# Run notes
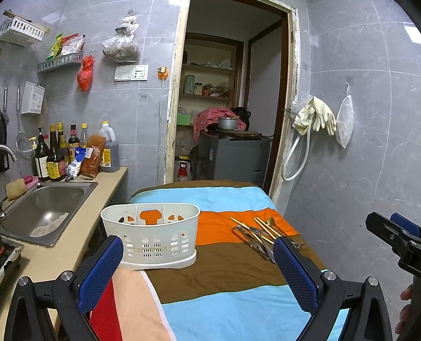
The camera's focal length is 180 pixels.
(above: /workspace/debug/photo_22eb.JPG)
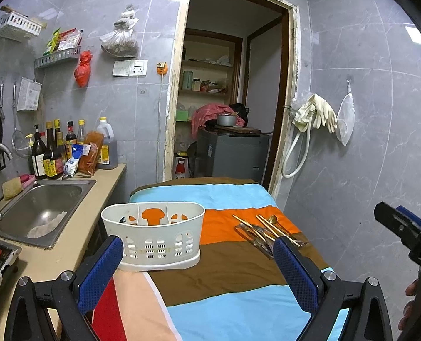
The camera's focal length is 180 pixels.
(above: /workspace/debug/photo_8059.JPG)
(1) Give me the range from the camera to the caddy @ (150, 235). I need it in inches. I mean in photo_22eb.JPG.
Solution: 11.4
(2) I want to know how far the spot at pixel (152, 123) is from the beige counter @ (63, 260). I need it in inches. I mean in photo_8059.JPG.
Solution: 29.3
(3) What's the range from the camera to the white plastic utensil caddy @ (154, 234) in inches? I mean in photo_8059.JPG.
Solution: 10.9
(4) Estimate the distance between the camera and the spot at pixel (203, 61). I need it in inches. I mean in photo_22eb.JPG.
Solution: 79.8
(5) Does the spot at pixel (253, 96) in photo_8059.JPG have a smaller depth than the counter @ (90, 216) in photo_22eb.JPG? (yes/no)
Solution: No.
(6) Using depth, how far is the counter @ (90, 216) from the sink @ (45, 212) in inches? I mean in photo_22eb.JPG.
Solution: 15.9
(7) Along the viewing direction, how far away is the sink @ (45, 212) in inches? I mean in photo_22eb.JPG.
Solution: 21.9
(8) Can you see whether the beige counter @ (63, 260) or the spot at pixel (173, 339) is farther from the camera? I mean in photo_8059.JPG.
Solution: beige counter @ (63, 260)
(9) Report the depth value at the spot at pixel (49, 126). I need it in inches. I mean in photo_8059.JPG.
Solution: 21.3
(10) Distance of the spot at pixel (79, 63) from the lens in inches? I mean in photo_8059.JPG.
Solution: 24.9
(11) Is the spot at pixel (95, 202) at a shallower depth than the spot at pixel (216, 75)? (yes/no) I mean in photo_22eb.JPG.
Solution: Yes.
